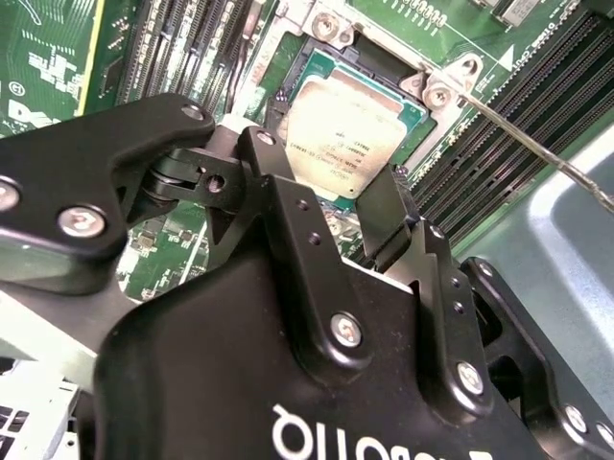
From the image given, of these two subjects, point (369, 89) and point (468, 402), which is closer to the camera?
point (468, 402)

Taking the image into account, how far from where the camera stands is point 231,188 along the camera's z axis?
112mm

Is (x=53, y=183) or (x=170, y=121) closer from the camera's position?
(x=53, y=183)

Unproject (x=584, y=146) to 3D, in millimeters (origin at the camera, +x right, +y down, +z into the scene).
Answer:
(113, -33, 151)

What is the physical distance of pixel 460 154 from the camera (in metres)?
0.15

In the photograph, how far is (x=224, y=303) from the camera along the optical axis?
6.7cm

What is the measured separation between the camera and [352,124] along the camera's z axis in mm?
137

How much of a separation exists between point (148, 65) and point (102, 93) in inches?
0.79

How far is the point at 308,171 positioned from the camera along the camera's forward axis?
15.6cm

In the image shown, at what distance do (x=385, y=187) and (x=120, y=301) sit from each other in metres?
0.11

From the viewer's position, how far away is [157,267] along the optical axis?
201 mm

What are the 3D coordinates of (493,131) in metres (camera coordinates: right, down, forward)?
(0.074, -0.038, 0.148)

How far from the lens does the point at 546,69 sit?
0.428ft

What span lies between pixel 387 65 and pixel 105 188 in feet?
0.33

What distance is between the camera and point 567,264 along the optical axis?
0.14m

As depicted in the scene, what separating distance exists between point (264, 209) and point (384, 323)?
0.04m

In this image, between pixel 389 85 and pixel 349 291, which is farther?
pixel 389 85
